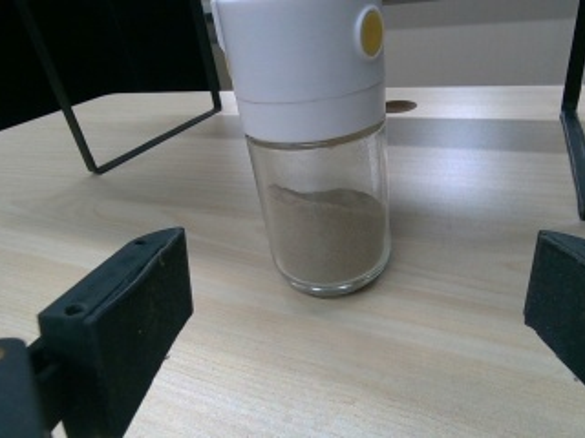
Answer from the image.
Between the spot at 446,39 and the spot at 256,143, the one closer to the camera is the spot at 256,143.
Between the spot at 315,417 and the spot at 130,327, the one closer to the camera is the spot at 130,327.
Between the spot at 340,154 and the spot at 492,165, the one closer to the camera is the spot at 340,154.
